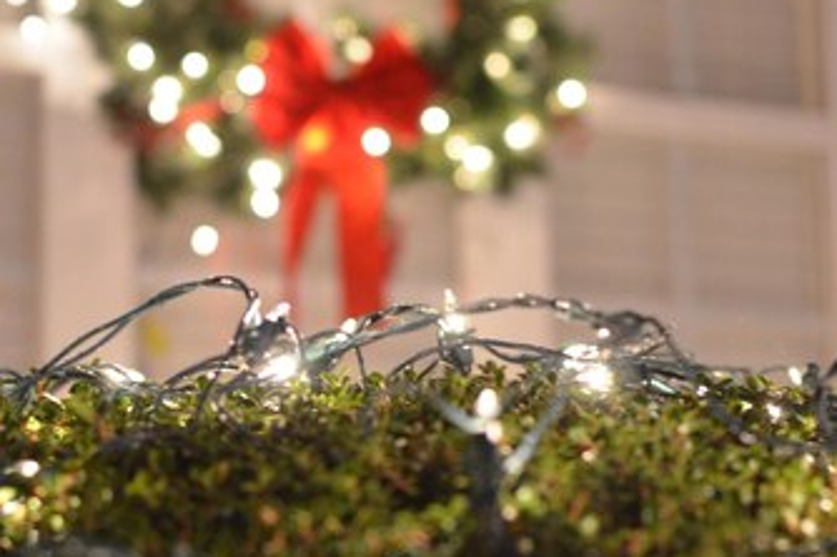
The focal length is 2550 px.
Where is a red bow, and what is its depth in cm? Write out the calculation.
Pixel: (339, 146)
Edges: (317, 38), (352, 314)
Apparent size = √((352 - 317)² + (314 - 38)²) = 278 px
True size ≈ 29.4 cm
Depth = focal length × true size / apparent size = 2550 × 29.4 / 278 = 269.7 cm
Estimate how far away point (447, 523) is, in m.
1.166
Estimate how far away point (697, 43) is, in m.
3.135
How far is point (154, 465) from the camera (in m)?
1.192
